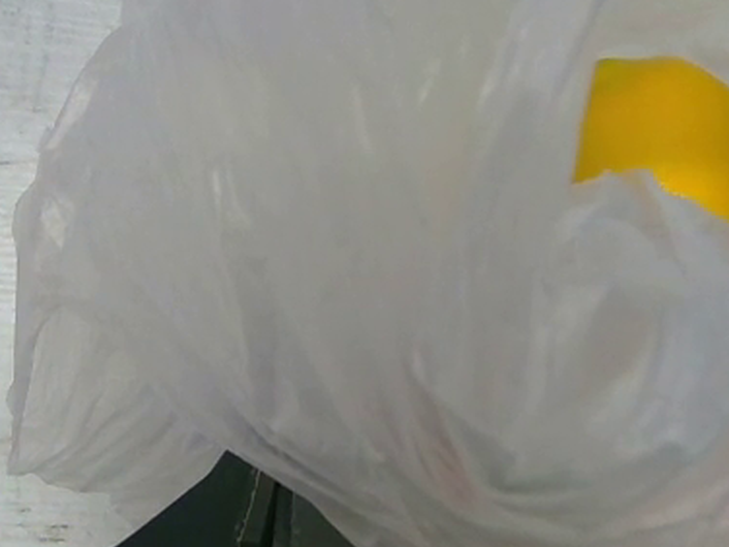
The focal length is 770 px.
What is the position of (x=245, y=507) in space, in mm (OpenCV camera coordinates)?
(-15, 30, 94)

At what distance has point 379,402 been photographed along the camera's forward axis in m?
0.202

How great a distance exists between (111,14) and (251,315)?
4.92 inches

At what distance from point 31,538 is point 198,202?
12.3 cm

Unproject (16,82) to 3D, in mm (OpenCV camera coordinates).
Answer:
(-114, -62, 247)

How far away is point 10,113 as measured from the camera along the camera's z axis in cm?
24.6

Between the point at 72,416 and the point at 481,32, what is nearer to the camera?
the point at 72,416

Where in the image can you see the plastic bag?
(371, 303)

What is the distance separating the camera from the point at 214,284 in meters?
0.205

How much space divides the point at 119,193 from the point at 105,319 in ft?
0.120

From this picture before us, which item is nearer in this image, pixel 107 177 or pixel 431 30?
pixel 107 177

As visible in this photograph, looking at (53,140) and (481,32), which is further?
(481,32)

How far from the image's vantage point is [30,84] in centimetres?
24.8

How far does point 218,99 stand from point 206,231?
4.4 centimetres

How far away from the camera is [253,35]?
23.9 centimetres

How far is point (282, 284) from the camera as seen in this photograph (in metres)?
0.206

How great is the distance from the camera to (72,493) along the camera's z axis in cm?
23.7

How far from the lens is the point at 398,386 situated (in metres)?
0.205

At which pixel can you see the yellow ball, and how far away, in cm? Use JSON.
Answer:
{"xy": [671, 136], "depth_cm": 23.3}
